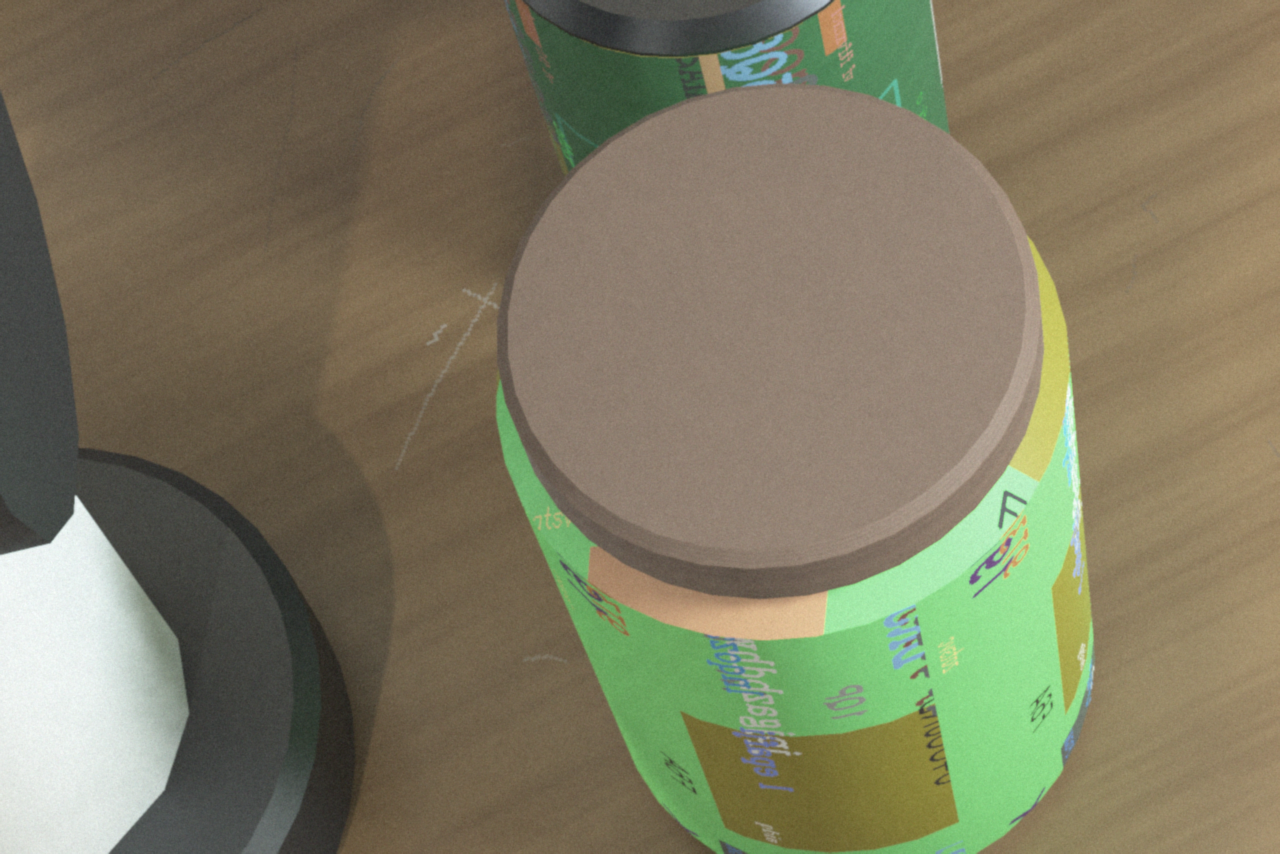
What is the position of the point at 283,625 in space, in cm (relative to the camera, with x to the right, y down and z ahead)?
(-6.3, 3.5, 60.6)

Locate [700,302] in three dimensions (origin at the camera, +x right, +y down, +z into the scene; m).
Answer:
(0.009, -0.018, 0.502)

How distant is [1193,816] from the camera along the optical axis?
602 mm

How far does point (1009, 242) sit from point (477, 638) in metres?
0.176

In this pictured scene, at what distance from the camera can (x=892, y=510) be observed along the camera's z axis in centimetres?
48.2

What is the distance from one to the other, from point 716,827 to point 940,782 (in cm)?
4.7

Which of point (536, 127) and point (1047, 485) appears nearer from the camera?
point (1047, 485)

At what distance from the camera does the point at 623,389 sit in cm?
49.7

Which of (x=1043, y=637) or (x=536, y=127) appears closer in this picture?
(x=1043, y=637)

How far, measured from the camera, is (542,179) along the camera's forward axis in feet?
2.231

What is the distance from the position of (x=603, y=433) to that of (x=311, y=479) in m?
0.174

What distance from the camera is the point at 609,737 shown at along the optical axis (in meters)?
0.625

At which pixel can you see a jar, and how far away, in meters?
[806, 471], 0.487 meters

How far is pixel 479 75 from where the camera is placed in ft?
2.274

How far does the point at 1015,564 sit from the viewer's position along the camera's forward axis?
513 millimetres

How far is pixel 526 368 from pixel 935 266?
62 millimetres

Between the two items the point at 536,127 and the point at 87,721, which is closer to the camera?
the point at 87,721

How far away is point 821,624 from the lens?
49.7cm
